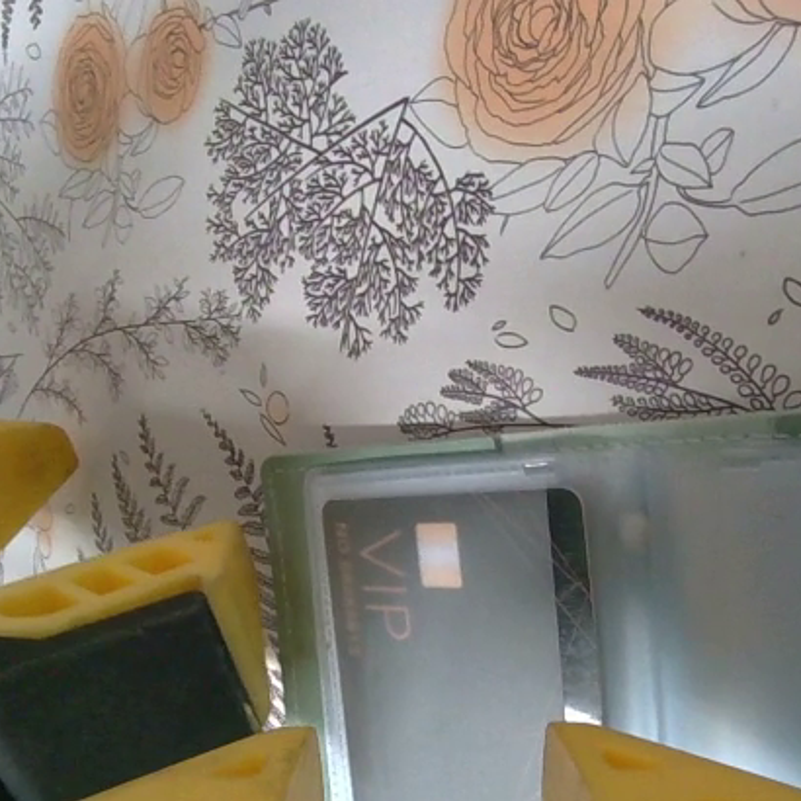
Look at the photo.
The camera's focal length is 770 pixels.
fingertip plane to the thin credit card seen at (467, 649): 0.039 meters
